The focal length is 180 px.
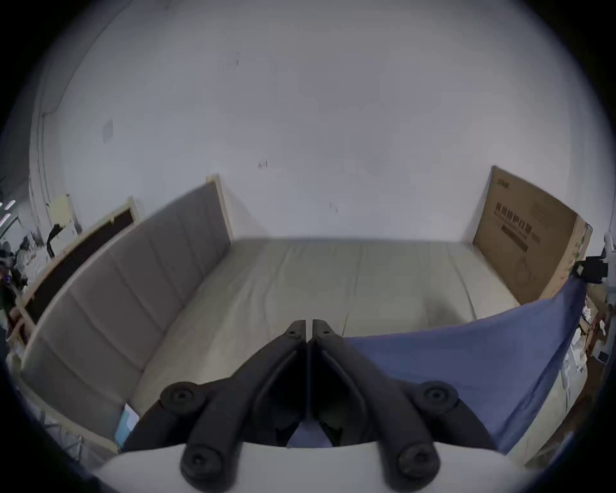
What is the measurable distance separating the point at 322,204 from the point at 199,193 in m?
0.585

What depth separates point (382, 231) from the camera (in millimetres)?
913

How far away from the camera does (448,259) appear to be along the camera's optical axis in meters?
0.735

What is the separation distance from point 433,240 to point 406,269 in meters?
0.358

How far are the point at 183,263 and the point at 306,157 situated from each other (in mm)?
689

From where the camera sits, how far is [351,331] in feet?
1.631

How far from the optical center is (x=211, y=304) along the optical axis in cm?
60.3

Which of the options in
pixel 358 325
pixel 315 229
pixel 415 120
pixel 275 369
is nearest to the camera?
pixel 275 369

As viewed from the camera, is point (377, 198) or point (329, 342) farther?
point (377, 198)

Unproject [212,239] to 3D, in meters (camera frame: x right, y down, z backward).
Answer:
(-0.458, -0.036, -0.802)

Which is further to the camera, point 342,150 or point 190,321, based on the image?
point 342,150

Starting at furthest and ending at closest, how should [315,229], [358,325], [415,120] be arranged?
[315,229], [415,120], [358,325]

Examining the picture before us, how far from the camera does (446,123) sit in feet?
1.828

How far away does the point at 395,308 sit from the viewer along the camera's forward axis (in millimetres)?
547

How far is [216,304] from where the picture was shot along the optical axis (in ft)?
1.966

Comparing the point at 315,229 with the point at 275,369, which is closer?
the point at 275,369

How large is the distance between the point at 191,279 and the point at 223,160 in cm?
59.5

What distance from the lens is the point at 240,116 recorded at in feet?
2.202

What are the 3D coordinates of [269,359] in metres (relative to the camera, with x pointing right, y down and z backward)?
(-0.017, 0.050, -0.071)

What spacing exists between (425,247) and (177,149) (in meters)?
1.461

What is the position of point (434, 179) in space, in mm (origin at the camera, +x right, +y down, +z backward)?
(621, -333, -724)

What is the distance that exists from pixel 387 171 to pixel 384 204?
16.7 cm

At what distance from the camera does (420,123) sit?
591mm
